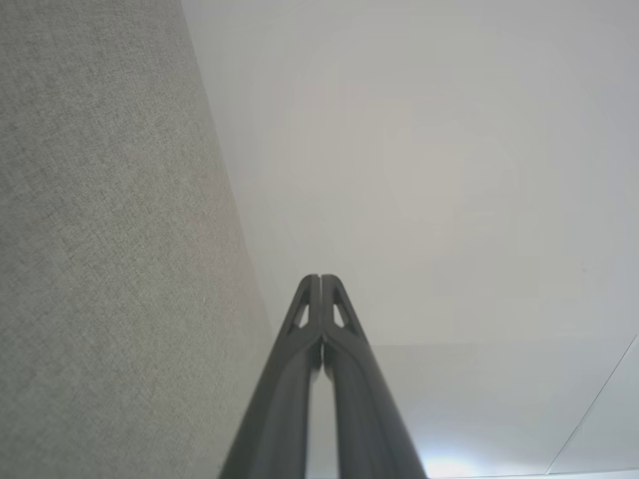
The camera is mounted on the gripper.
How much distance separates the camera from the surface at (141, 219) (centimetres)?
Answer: 21.0
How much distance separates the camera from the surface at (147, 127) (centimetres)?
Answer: 22.3
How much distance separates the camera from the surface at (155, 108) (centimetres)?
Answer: 23.5
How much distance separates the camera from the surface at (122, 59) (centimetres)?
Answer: 19.9
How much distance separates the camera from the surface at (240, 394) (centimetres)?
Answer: 36.2
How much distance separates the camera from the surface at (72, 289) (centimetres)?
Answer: 15.9
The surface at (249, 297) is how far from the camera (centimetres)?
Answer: 41.2
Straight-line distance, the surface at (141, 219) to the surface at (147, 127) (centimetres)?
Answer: 6.6
